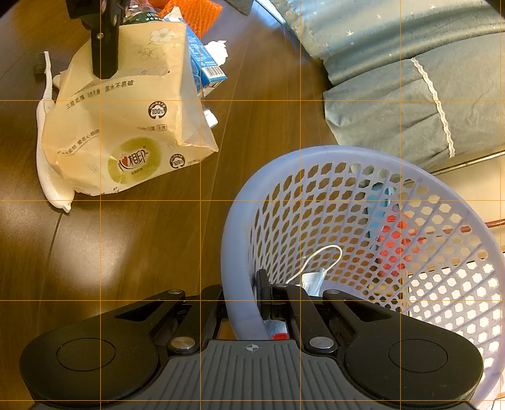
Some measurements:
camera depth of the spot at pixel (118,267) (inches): 7.0
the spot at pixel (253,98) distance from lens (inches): 15.3
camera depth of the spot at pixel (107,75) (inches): 4.0
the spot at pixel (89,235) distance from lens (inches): 6.4
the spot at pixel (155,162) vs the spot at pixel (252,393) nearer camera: spot at pixel (252,393)
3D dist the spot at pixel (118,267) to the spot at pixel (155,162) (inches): 3.7
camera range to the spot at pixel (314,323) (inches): 2.6
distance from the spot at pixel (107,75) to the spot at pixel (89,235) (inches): 4.9
